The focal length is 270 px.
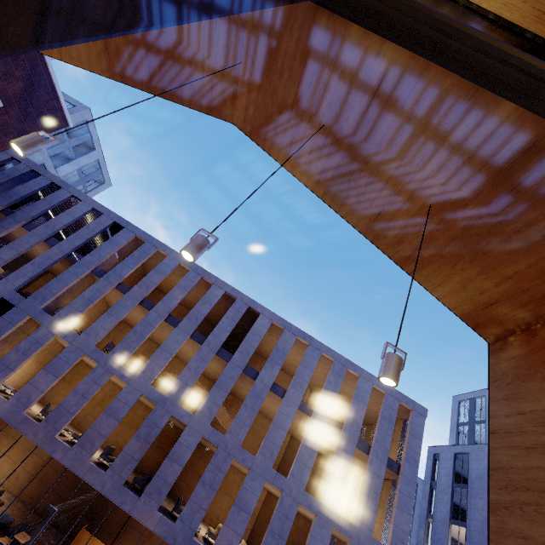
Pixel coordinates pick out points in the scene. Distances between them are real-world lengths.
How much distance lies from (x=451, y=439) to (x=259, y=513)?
2513 centimetres

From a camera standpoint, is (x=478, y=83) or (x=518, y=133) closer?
(x=478, y=83)

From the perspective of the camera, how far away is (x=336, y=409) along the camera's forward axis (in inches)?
968

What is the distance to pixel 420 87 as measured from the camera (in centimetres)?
333

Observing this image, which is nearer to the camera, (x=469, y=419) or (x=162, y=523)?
(x=162, y=523)

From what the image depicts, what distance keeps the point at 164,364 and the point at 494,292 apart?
16153mm

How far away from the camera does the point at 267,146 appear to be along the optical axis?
551 cm

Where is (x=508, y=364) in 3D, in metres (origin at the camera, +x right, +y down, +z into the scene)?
(3.25, 1.27, 3.74)

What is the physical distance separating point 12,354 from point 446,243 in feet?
65.2

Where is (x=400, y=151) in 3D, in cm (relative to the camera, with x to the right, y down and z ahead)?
(180, -171, 383)

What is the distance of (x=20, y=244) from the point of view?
17.7 m

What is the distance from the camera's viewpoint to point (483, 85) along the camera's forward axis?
1664mm

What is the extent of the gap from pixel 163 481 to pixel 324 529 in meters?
8.30

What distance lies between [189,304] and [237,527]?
15909 millimetres

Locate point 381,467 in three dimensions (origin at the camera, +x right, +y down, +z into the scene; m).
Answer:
(6.30, 11.29, 15.81)

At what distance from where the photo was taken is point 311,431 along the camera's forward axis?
52.3 feet

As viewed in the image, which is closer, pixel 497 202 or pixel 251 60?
pixel 497 202

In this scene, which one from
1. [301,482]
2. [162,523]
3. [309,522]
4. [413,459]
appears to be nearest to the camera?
[162,523]

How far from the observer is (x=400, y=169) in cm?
395

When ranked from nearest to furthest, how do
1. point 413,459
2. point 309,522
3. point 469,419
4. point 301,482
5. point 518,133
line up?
point 518,133 < point 301,482 < point 413,459 < point 309,522 < point 469,419

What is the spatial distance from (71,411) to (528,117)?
18.8m

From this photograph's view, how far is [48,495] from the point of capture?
54.9ft

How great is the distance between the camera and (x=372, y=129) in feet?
13.0
